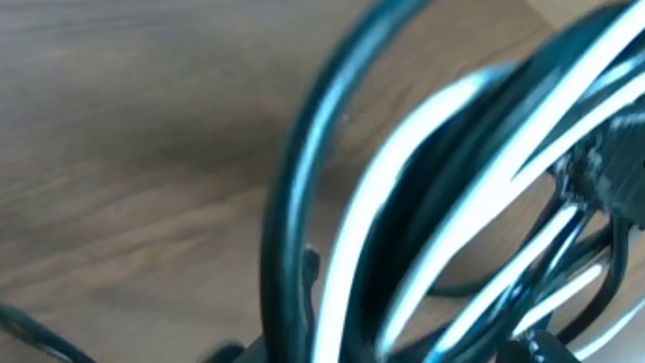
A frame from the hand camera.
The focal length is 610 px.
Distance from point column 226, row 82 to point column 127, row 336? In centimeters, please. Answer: Roughly 23.2cm.
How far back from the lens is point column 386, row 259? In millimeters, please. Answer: About 97mm.
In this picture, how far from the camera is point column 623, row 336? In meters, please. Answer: 0.554m, roughly.
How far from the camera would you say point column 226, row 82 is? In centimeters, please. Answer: 53.1cm.
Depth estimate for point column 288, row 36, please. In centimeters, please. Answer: The camera is 60.1cm from point column 288, row 36.
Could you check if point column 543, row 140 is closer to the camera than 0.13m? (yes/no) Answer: yes
